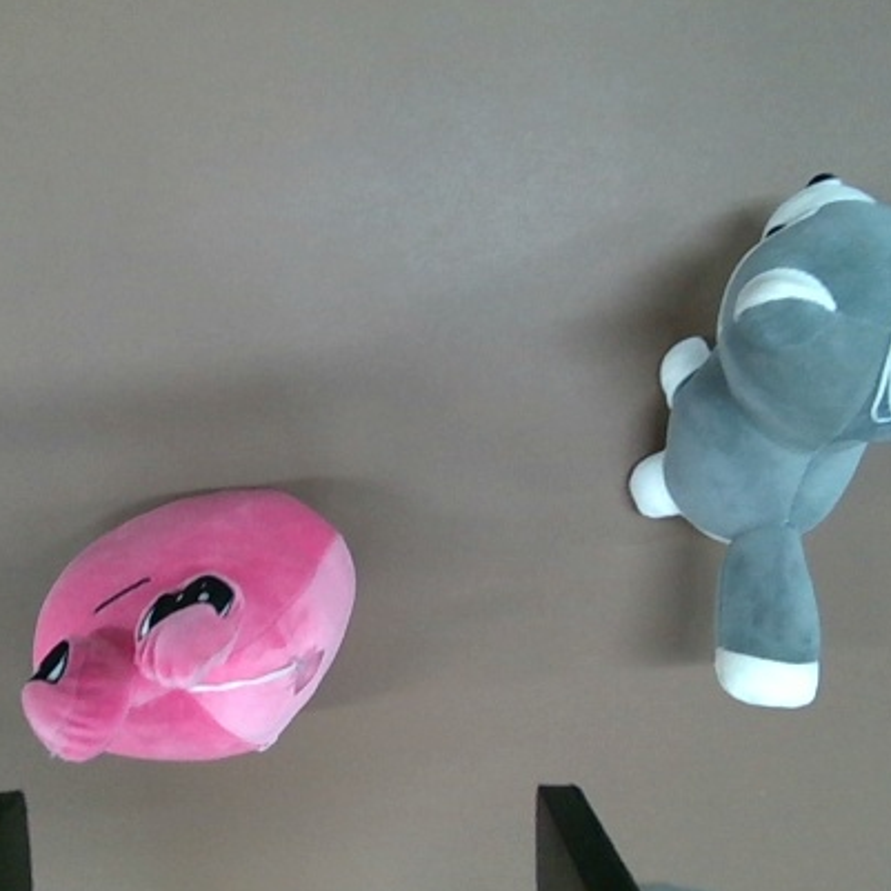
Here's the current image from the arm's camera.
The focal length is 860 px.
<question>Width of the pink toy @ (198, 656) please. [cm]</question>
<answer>16.0 centimetres</answer>
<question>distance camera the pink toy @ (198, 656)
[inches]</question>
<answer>14.4 inches</answer>
